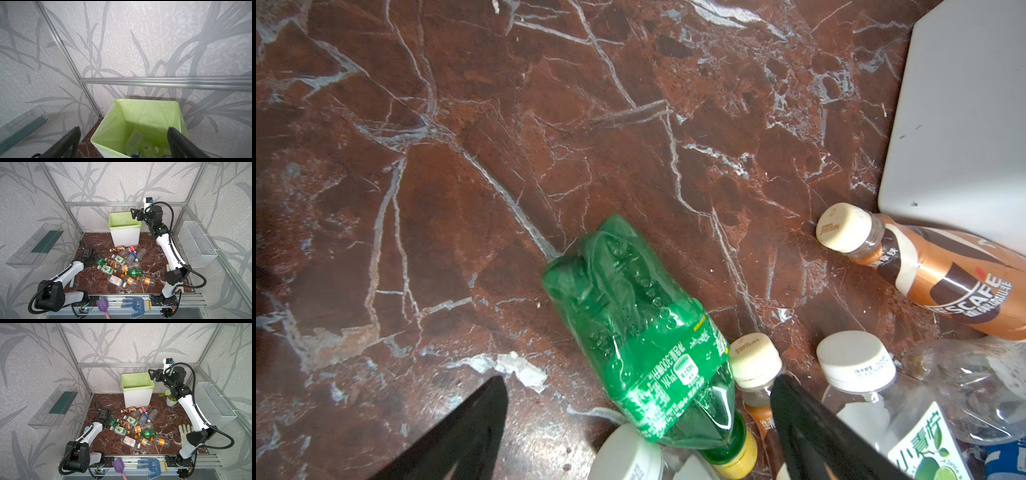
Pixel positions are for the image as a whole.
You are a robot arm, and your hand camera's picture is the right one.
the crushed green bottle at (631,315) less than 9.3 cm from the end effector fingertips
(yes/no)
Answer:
Yes
